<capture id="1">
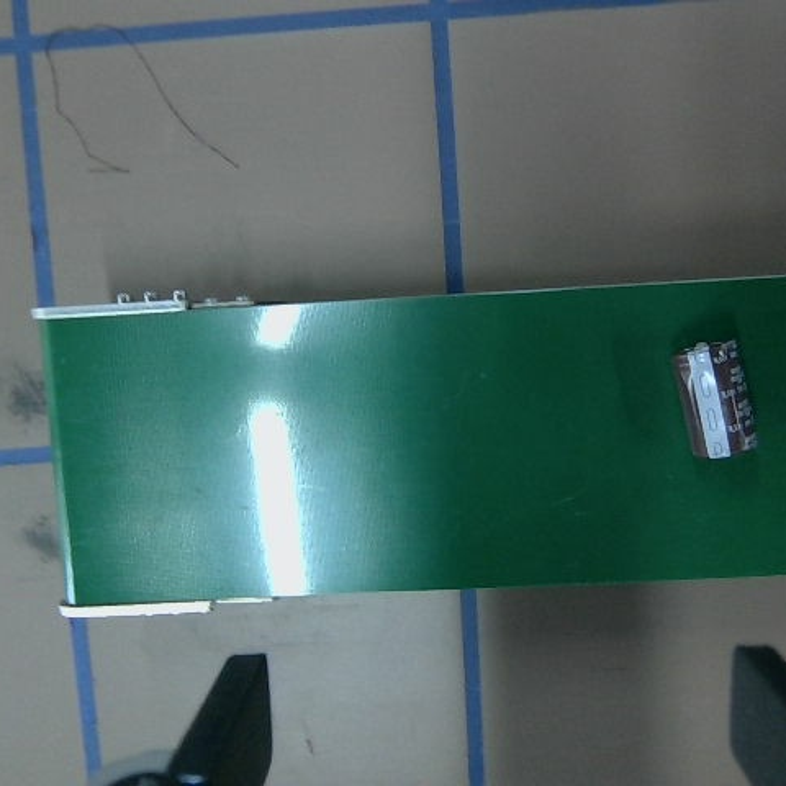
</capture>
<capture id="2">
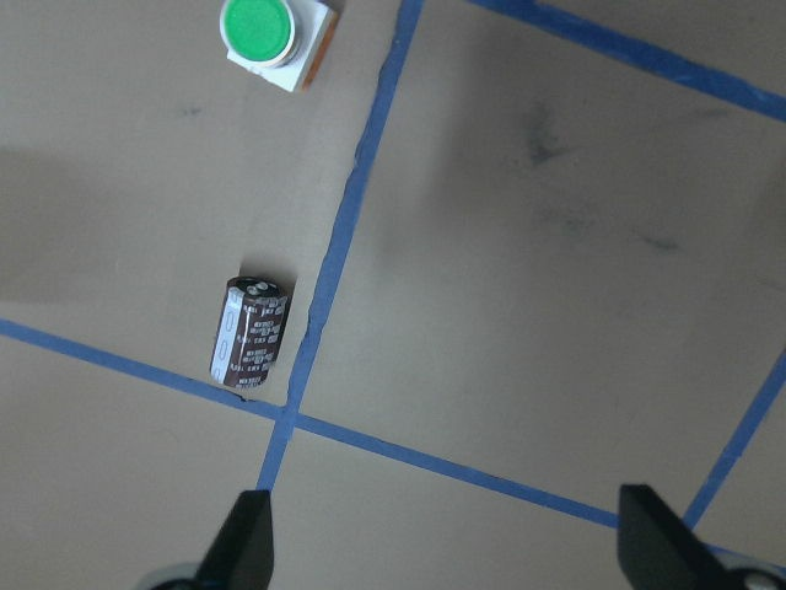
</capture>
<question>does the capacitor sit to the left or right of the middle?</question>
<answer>left</answer>
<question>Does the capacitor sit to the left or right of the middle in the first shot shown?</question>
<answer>right</answer>
